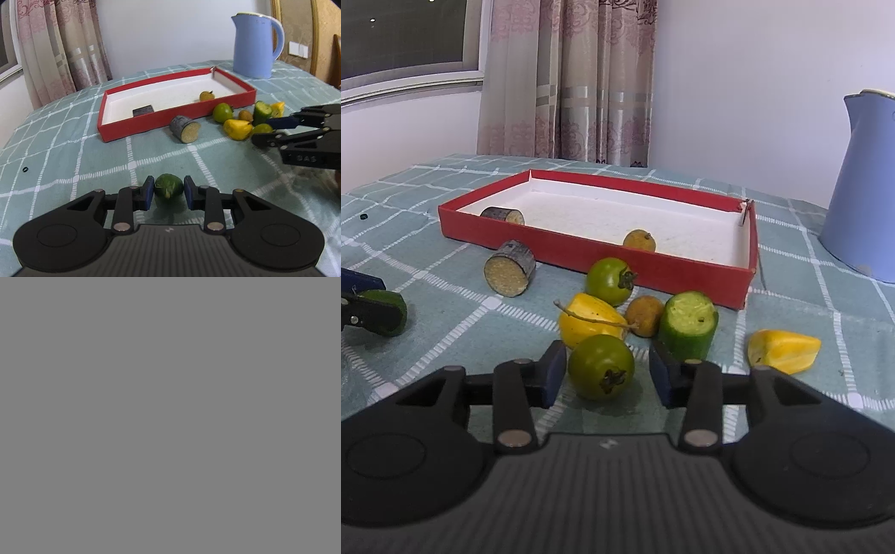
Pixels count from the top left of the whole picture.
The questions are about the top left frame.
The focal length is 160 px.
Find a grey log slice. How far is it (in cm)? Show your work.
Location: (143, 110)
Edge pixels: (133, 113), (153, 108)
Span in the image = √((153 − 133)² + (113 − 108)²) = 21 px
Real span ≈ 3.5 cm
Depth = focal length × real span ÷ span in the image = 160 × 3.5 ÷ 21 = 26.7 cm
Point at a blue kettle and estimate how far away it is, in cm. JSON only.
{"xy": [253, 44], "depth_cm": 38.8}
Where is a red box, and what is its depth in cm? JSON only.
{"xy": [156, 121], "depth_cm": 26.2}
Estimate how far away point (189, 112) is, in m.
0.268
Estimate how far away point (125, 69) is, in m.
1.193
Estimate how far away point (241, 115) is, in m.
0.249
